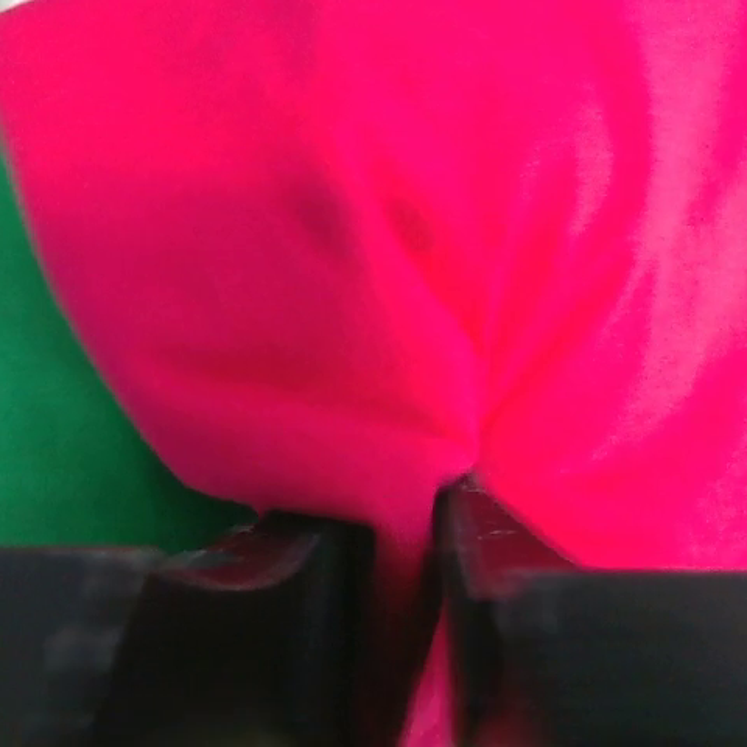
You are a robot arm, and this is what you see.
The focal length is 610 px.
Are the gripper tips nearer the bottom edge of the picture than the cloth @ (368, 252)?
Yes

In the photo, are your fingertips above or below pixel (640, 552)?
Above

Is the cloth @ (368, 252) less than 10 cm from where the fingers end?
Yes

